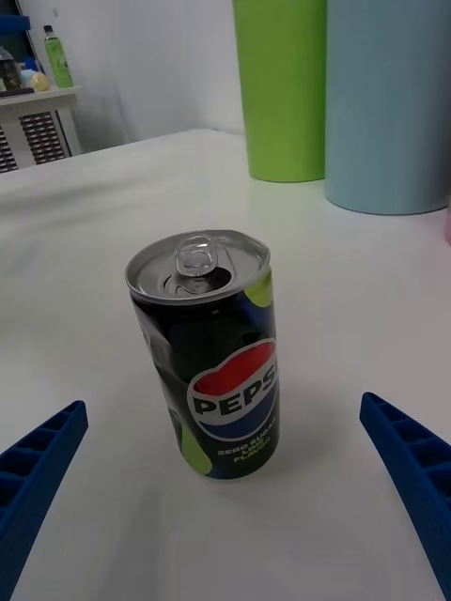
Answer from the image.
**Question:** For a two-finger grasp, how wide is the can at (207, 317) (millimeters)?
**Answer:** Approximately 47 millimeters.

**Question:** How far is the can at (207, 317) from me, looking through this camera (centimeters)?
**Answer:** Approximately 12 centimeters.

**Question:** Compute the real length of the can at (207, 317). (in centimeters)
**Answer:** Approximately 11 centimeters.

